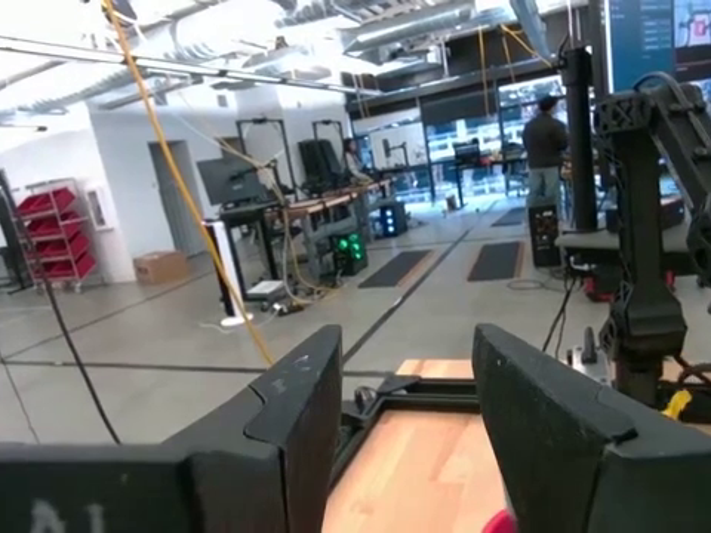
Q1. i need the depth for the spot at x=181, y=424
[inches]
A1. approximately 108.3 in

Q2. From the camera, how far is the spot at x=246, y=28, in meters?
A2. approximately 4.656 m

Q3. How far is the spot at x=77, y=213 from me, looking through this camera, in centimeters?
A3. approximately 636.4 cm

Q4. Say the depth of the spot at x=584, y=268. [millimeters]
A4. approximately 1082 mm

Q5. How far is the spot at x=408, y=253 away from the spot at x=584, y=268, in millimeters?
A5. approximately 4637 mm

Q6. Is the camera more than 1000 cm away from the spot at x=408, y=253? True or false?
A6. false

